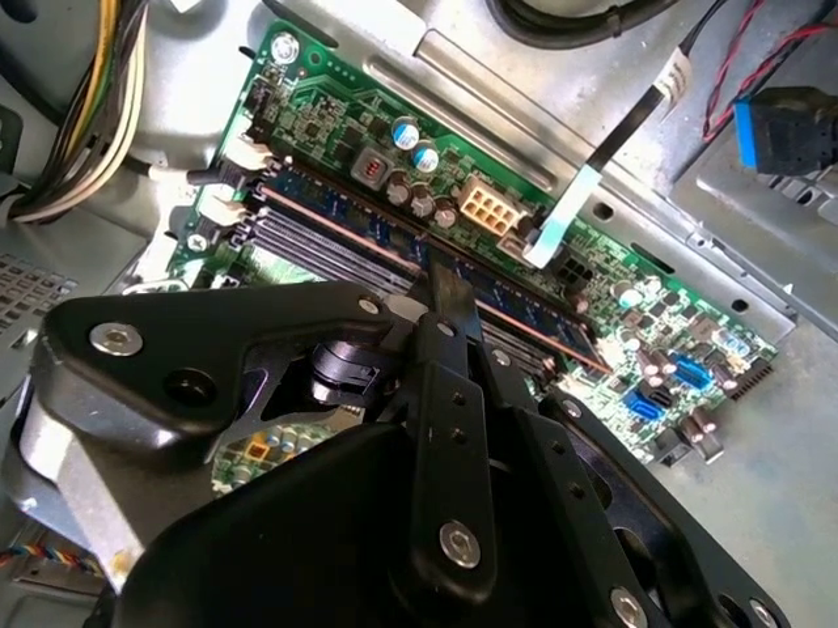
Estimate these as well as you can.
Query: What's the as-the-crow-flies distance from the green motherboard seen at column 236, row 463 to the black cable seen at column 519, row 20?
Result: Somewhere around 21.8 cm.
